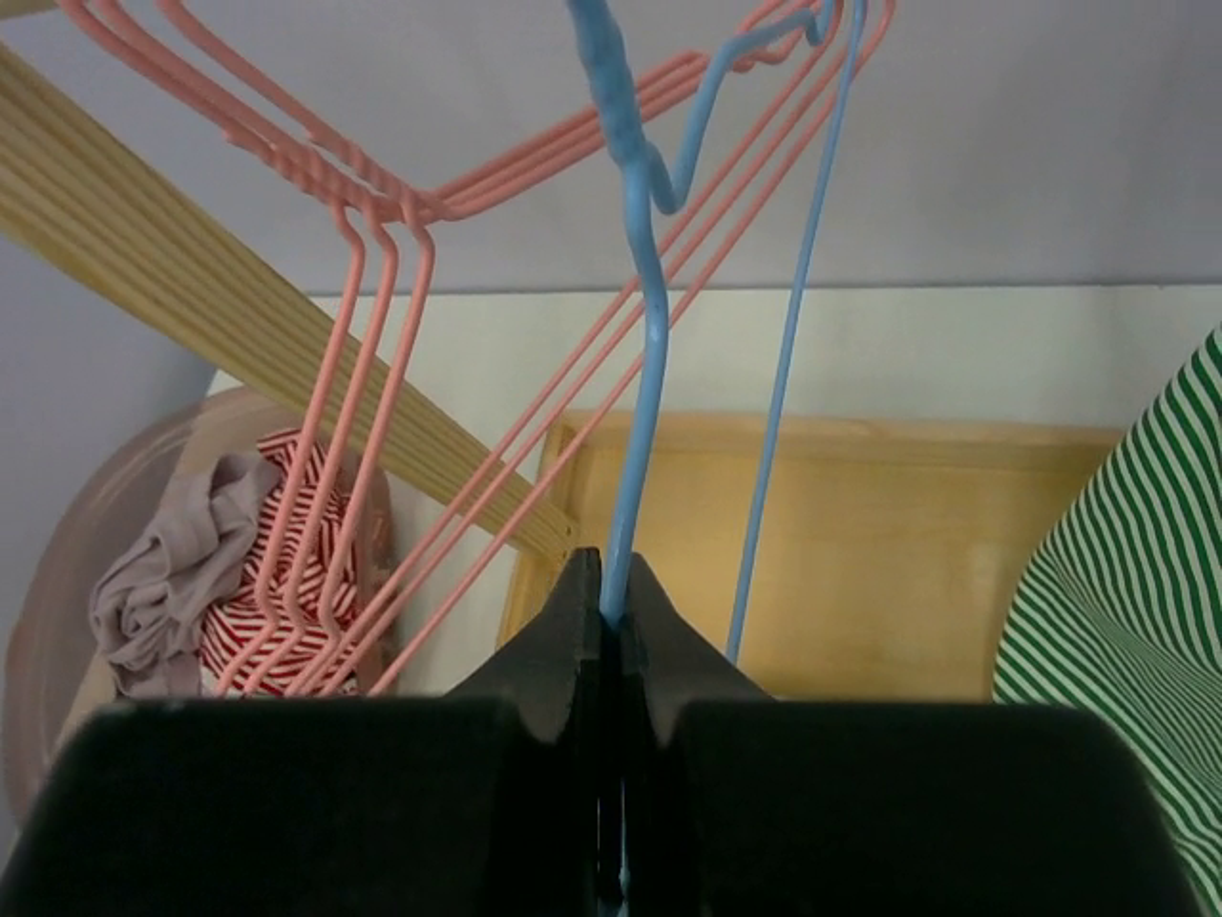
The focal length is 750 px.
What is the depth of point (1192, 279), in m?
0.616
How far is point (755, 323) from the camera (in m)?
0.718
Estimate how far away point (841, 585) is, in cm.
59.2
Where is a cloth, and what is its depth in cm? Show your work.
Position in the image: (149, 600)
Opposite edges: (128, 551), (232, 591)
Span in the image = √((232 − 128)² + (591 − 551)²) = 111 px
Physical span ≈ 9.8 cm
Distance from the camera = focal length × physical span / span in the image = 750 × 9.8 / 111 = 66.2 cm
